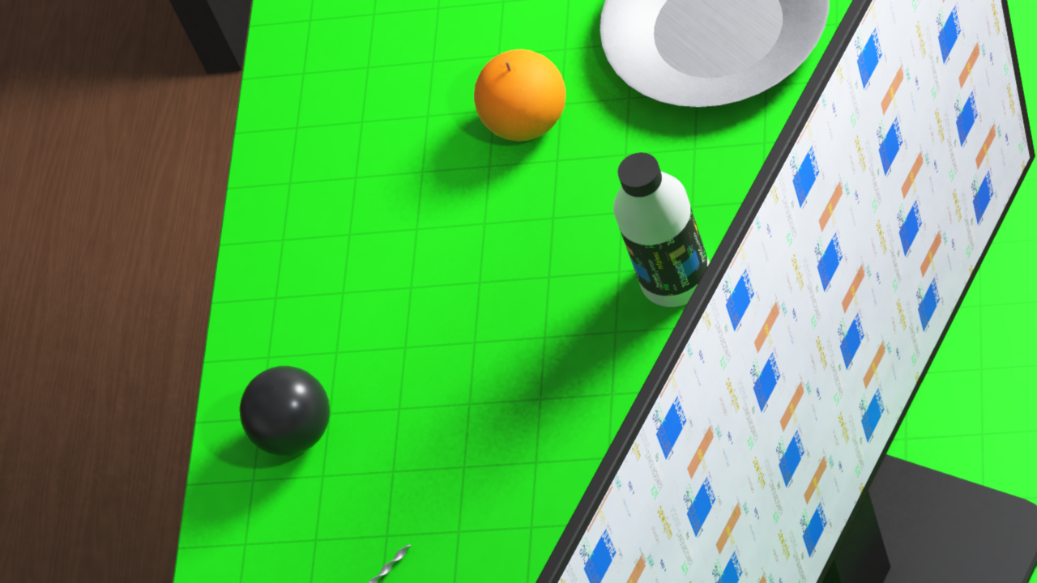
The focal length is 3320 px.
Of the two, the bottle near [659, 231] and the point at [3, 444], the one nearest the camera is the bottle near [659, 231].
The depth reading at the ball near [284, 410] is 2.41 m.
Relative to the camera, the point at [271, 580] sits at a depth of 2.40 m.
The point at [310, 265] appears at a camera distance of 2.55 m.
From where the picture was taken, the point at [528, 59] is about 2.54 m away.
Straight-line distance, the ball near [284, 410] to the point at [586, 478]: 0.23 m.
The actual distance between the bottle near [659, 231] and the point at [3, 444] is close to 1.39 m.
